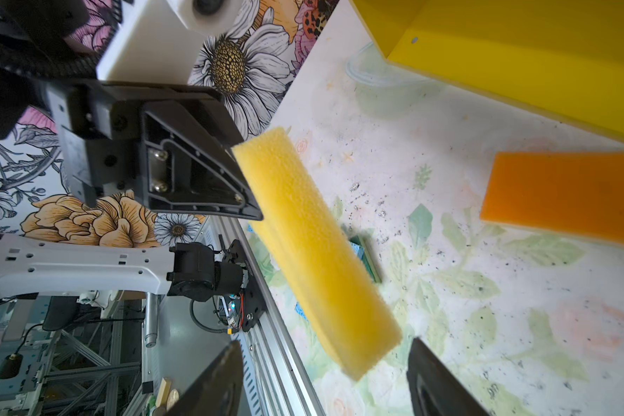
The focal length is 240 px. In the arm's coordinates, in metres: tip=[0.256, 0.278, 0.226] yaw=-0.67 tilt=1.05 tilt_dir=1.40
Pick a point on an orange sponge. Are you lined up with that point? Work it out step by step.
Orange sponge: pixel (587, 195)
Going straight down, the gripper lands at: (335, 351)
Error right in the image ≈ 0.127 m
Error up in the image ≈ 0.101 m
Image right, in the arm's axes = (cos(yaw), sin(yaw)) = (cos(-0.67), sin(-0.67)) = (0.784, -0.621)
Image up, in the arm's axes = (-sin(yaw), cos(yaw)) = (0.621, 0.784)
Move = error right · image right + error up · image up = 0.127 · (0.784, -0.621) + 0.101 · (0.621, 0.784) = (0.162, 0.000) m
Target = tip + move = (0.256, 0.278) + (0.162, 0.000) = (0.418, 0.278) m
Length of the move = √(0.162² + 0.000²) = 0.162 m
Lined up (within 0.02 m)? 0.162 ≥ 0.02, so no
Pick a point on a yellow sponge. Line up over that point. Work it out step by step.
Yellow sponge: pixel (353, 322)
Going straight down, the gripper lands at: (335, 351)
Error right in the image ≈ 0.010 m
Error up in the image ≈ 0.010 m
Image right, in the arm's axes = (cos(yaw), sin(yaw)) = (cos(-0.67), sin(-0.67)) = (0.784, -0.621)
Image up, in the arm's axes = (-sin(yaw), cos(yaw)) = (0.621, 0.784)
Move = error right · image right + error up · image up = 0.010 · (0.784, -0.621) + 0.010 · (0.621, 0.784) = (0.014, 0.002) m
Target = tip + move = (0.256, 0.278) + (0.014, 0.002) = (0.270, 0.280) m
Length of the move = √(0.014² + 0.002²) = 0.014 m
Already lined up (within 0.02 m)? 0.014 < 0.02, so yes
